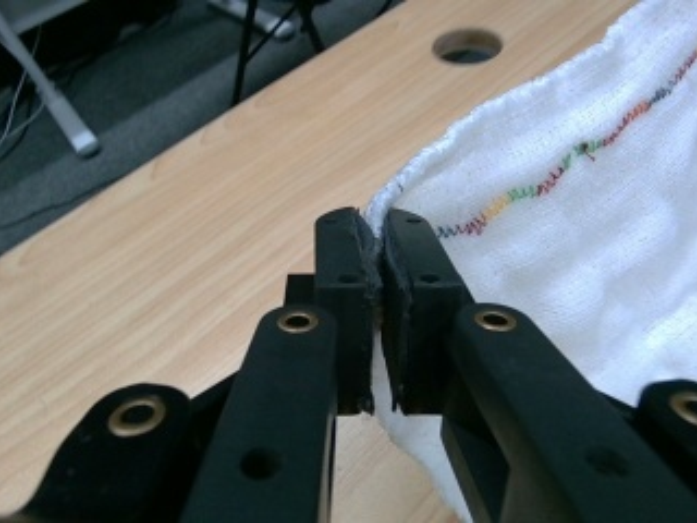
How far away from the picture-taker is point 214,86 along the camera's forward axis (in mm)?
1540

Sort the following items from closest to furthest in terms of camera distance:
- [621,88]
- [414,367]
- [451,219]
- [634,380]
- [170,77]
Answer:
[414,367], [451,219], [621,88], [634,380], [170,77]

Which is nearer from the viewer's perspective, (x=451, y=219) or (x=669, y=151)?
(x=451, y=219)

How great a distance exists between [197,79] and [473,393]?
1.72 metres

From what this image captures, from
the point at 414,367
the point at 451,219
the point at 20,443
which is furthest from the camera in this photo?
the point at 20,443

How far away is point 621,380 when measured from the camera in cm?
15.7

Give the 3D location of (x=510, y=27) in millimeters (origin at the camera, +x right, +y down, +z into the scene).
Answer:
(119, -172, 348)

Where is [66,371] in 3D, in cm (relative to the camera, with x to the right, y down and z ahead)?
(-13.6, 5.3, 22.1)

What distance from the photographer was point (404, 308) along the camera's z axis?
0.266ft

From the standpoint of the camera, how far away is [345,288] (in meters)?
0.08

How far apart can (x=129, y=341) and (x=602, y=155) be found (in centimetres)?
21.3

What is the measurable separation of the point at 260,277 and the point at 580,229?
15.5 cm

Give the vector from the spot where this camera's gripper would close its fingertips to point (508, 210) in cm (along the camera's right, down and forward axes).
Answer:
(3.1, -1.9, -0.1)

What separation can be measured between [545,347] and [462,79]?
288 mm

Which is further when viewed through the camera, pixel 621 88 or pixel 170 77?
pixel 170 77

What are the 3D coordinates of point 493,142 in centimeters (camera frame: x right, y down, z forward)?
(3.3, -2.7, 10.7)

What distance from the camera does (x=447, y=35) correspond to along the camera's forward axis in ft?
1.16

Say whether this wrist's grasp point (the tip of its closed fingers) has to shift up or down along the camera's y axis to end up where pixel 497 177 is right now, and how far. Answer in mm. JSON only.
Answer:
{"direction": "up", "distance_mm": 25}

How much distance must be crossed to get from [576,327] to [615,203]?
0.04 meters

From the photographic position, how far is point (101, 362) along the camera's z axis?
0.22m

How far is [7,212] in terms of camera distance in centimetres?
129.4

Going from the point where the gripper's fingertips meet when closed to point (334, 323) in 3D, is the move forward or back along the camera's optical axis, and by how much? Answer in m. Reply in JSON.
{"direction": "back", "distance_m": 0.038}

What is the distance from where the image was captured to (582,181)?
12.8 cm

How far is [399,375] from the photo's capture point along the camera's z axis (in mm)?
85

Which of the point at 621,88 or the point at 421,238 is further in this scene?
the point at 621,88

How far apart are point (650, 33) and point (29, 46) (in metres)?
1.93

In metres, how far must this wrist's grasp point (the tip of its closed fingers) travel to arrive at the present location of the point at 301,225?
0.15
